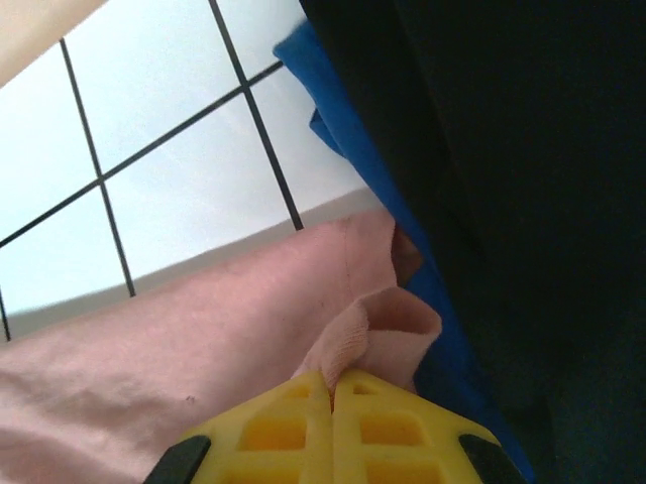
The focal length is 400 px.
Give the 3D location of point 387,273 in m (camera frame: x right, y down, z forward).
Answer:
(0.025, 0.011, 0.153)

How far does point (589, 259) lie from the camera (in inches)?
3.89

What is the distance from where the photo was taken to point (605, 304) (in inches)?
3.87

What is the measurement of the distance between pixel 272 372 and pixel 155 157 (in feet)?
0.41

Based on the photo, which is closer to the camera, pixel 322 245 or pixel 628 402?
pixel 628 402

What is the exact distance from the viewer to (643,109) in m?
0.10

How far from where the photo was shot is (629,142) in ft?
0.33

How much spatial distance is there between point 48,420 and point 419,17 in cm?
24.9

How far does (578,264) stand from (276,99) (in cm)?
14.1

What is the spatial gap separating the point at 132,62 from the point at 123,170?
0.06 metres

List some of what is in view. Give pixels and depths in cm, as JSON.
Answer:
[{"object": "black shirt", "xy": [525, 151], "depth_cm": 10.4}]

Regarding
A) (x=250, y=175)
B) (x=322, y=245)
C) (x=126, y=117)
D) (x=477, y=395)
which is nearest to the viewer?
(x=477, y=395)

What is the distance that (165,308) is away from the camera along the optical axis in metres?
0.19

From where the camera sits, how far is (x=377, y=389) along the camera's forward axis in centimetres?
7.9

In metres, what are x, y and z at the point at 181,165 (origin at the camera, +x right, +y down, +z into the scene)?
(-0.072, -0.041, 0.201)

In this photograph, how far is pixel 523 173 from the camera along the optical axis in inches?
4.09

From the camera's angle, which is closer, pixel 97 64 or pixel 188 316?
pixel 188 316

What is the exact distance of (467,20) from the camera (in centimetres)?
11.3
